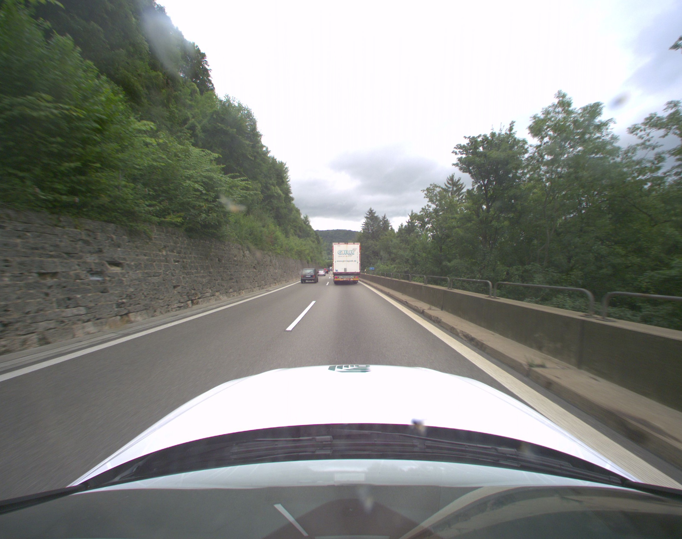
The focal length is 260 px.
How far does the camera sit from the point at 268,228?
25.7 m

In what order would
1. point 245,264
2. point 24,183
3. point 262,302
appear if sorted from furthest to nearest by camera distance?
point 245,264 → point 262,302 → point 24,183

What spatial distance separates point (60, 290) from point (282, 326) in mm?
4881

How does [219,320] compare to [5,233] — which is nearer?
[5,233]

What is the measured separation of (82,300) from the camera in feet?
19.8

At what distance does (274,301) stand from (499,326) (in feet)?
31.6

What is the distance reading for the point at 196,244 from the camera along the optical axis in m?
11.7

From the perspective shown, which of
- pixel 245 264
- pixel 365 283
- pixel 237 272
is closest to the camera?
pixel 237 272

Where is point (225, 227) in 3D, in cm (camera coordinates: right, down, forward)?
(-712, -239, 1516)

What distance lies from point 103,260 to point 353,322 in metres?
6.97

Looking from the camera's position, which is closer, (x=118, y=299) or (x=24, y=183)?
(x=24, y=183)

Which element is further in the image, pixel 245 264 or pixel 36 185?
pixel 245 264

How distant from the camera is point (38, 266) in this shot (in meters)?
5.36

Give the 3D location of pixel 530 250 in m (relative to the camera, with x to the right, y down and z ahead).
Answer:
(12.05, -1.14, 16.68)

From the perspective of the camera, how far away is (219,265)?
43.7 feet

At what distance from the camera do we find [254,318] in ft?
26.2

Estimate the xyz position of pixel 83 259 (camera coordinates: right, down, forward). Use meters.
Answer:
(-6.52, -0.20, 6.33)

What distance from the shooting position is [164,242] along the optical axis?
952 centimetres

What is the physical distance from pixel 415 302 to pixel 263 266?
46.9 feet

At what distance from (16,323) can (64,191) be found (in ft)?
10.5

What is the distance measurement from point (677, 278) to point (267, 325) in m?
11.1

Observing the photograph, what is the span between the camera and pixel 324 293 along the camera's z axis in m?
16.5

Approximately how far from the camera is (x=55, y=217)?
6.00 m
